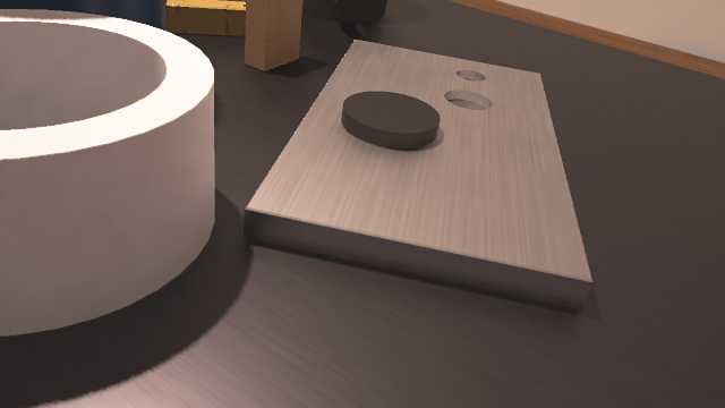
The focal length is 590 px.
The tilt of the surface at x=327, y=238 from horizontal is 90°.
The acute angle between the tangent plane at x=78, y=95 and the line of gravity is 0°.
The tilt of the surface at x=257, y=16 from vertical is 0°.
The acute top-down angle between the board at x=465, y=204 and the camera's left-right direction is 80°.
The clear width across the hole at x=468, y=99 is 0.9 inches.
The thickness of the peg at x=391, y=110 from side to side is 1.6 inches.
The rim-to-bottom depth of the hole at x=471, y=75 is 0.2 inches.
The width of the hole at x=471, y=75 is 0.6 inches.
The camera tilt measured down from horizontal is 33°.
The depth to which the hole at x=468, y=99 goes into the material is 0.2 inches.
